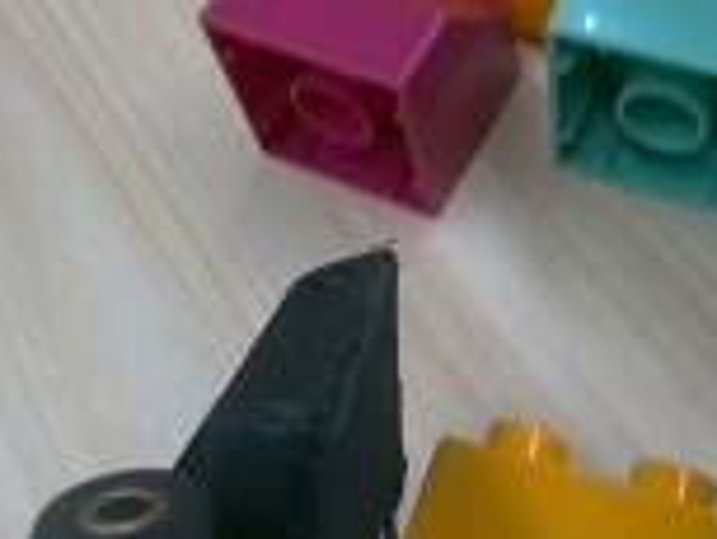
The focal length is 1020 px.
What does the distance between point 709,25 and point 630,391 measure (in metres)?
0.049

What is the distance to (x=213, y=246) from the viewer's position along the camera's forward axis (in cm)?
15.9

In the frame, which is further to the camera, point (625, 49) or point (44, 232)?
point (44, 232)

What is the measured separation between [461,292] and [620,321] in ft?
0.076

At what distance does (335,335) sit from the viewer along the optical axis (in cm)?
8.5

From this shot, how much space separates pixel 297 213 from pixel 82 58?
52 mm

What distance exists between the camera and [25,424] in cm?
15.1

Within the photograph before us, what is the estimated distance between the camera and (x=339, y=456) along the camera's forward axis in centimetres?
7.4

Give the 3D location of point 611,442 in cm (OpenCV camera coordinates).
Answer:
(3.3, 2.3, 13.1)

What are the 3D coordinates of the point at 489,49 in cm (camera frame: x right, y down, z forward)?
(1.9, -3.2, 14.7)

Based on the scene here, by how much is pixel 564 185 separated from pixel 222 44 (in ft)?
0.174

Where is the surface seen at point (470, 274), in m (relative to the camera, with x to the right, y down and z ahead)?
(0.017, 0.001, 0.147)

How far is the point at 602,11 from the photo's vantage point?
0.413 feet

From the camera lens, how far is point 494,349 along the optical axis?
0.463 ft

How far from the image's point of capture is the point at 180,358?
15.0 centimetres

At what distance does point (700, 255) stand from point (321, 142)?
6.1cm

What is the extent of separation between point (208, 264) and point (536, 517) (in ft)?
0.249

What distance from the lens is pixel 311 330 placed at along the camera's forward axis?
0.282 ft

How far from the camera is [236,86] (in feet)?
0.494

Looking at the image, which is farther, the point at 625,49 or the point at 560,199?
the point at 560,199
